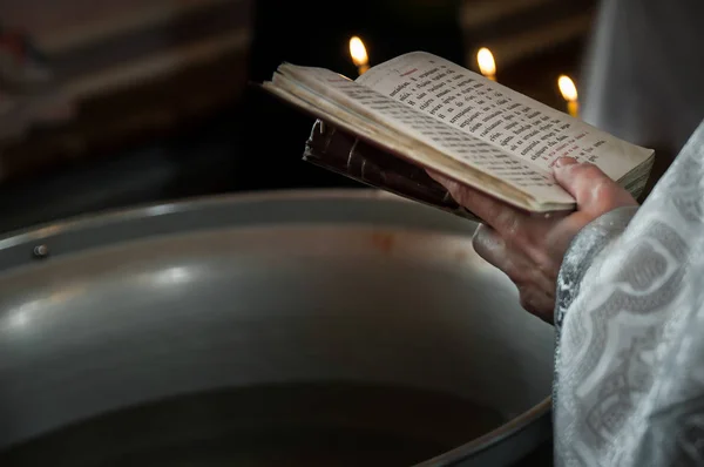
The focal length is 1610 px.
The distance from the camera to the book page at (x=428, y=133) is 90.5 cm.
